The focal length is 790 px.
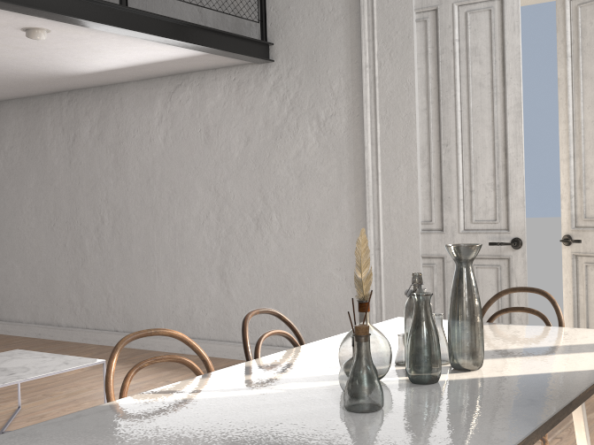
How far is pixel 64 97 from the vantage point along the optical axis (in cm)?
787

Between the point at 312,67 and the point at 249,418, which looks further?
the point at 312,67

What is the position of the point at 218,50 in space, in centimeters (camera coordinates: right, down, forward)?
(-58, -127, 584)

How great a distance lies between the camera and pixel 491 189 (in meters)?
5.35

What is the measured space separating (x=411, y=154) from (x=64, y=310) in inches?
163

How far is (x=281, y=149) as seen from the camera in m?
6.34

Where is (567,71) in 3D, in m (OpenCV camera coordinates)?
(1.88, -1.05, 5.34)

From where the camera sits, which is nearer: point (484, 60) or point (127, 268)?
point (484, 60)

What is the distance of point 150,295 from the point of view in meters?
7.27

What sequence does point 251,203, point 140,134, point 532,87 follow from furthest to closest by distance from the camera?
point 532,87 → point 140,134 → point 251,203

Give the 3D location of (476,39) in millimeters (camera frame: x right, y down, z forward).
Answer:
(1247, -1273, 5372)

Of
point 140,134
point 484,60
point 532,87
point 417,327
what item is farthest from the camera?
point 532,87

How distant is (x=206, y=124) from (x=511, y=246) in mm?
2888

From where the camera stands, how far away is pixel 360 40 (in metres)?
5.87

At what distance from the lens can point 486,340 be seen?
112 inches

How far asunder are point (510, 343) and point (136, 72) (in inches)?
193

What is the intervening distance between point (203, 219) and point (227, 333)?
101cm

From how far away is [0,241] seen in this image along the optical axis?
8.56 metres

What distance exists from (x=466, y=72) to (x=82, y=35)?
8.59ft

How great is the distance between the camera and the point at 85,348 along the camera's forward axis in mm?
7514

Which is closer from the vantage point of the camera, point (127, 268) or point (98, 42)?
point (98, 42)

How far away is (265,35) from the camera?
629 cm

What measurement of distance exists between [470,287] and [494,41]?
11.1ft
